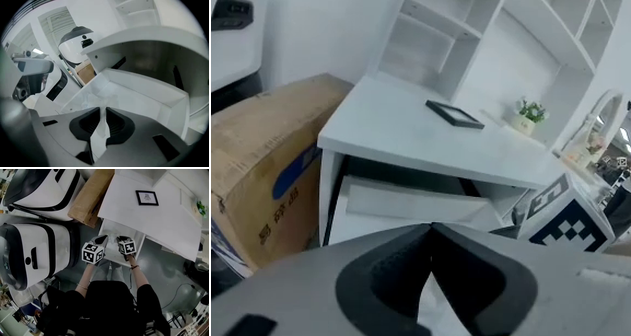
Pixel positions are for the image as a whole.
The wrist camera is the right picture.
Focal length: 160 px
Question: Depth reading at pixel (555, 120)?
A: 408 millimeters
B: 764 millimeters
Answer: B

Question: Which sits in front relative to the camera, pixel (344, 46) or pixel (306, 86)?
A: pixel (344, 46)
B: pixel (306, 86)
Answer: B

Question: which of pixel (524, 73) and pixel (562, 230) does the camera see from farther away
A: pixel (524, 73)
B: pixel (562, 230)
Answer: A

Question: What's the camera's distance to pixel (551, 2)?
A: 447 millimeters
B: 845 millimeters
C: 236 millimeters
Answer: A

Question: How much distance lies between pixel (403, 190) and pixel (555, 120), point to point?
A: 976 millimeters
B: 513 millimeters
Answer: A

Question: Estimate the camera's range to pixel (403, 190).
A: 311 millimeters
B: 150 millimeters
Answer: A

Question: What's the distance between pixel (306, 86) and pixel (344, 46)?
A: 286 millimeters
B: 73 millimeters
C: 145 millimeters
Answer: A

